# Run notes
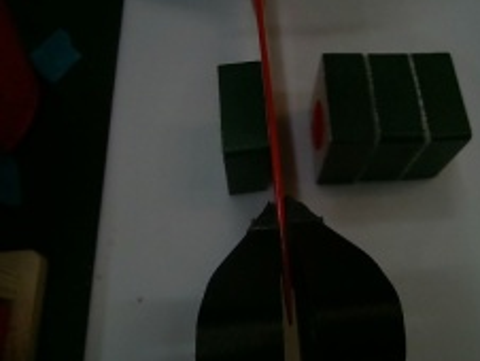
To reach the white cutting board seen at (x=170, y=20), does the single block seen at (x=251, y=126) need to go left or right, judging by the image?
left
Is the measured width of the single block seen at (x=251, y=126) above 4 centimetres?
no
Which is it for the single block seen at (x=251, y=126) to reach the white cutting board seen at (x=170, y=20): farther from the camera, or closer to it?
farther
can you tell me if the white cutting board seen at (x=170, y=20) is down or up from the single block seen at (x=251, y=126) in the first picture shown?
up
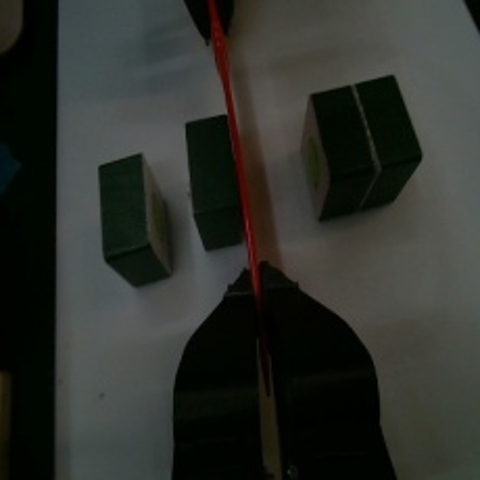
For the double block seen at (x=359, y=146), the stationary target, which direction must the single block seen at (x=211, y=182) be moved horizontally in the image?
right
